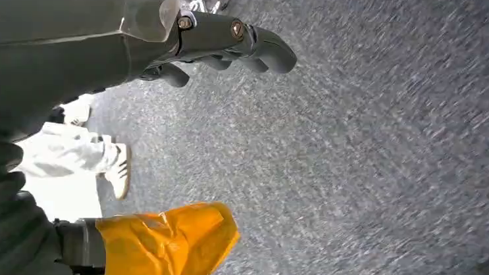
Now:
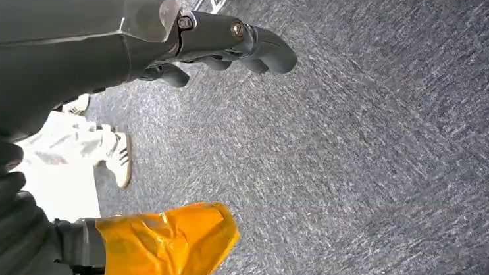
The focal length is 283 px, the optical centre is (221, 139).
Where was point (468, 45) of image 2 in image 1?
[444, 50]
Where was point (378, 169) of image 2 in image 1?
[365, 172]
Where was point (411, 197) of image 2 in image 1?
[396, 198]
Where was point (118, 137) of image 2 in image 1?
[118, 150]
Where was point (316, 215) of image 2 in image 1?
[307, 219]
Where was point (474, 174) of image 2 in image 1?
[455, 175]
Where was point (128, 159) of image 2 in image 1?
[126, 172]
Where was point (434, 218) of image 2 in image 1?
[418, 219]
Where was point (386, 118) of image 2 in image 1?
[370, 122]
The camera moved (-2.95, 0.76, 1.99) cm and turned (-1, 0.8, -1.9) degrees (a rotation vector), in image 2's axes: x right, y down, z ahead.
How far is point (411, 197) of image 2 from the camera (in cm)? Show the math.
Match in image 1: (396, 198)
Lens distortion: small
Without the rotation = (396, 198) rotated by (1, -0.8, 1.9) degrees = (388, 198)
Parallax in x = 388 − 411 = -23 px
Pixels from centre = 388 − 221 = 167 px
Depth = (focal length × move right − pixels from centre × move ahead) ÷ parallax = (283 × (-2.95) − 167 × 1.99) ÷ (-23) = (-834.85 − 332.33) ÷ (-23) = -1167.18 ÷ (-23) = 50.7 cm
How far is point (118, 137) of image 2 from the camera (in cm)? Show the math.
Match in image 1: (118, 150)
Lens distortion: small
Without the rotation = (118, 150) rotated by (1, -0.8, 1.9) degrees = (113, 142)
Parallax in x = 113 − 118 = -5 px, too small to triangulate
Estimated depth ≈ 135.7 cm
